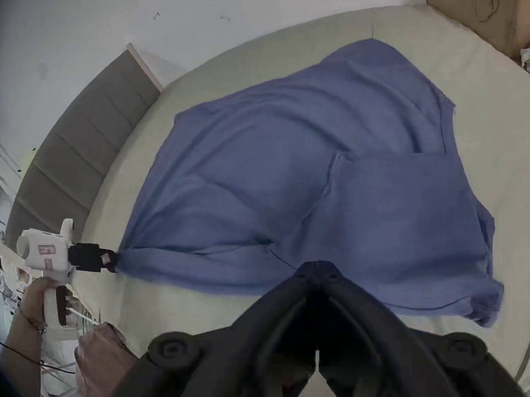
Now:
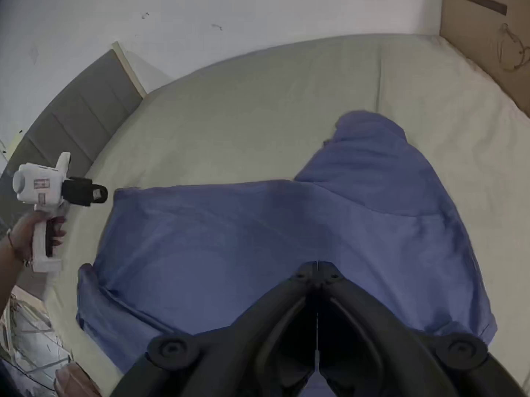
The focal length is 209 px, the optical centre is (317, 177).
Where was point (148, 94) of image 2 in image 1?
[165, 87]
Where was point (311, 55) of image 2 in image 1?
[314, 31]
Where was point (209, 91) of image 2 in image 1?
[228, 70]
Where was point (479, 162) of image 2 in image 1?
[457, 82]
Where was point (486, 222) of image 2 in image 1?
[467, 116]
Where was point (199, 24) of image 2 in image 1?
[208, 18]
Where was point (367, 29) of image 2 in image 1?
[360, 6]
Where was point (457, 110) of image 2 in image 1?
[438, 52]
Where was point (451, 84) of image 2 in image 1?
[434, 37]
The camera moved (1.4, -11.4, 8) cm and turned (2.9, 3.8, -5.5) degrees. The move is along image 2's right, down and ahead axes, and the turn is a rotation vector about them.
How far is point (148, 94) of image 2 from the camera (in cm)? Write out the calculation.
Match in image 1: (165, 87)
Lens distortion: too large to triangulate
Estimated depth ≈ 85.8 cm
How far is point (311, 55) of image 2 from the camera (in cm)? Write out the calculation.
Match in image 1: (314, 31)
Lens distortion: too large to triangulate
Estimated depth ≈ 58.8 cm
